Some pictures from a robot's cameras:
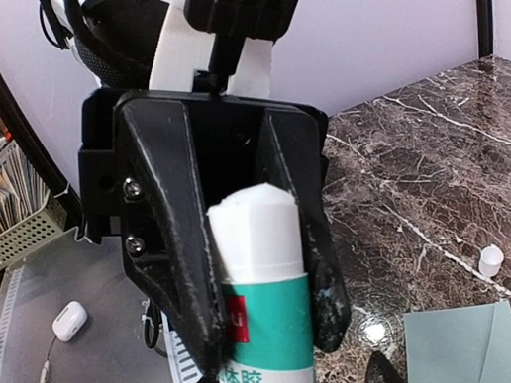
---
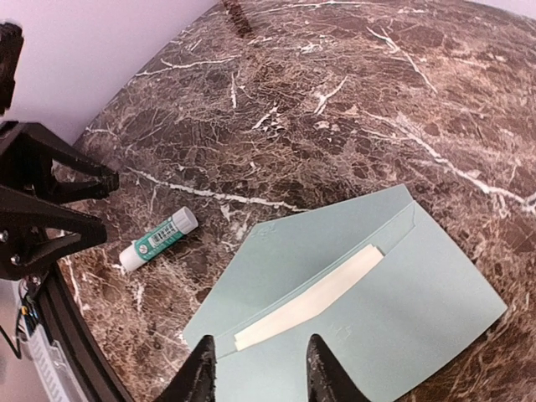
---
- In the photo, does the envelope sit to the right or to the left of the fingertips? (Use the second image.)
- right
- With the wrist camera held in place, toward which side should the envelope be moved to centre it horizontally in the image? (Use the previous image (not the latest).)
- left
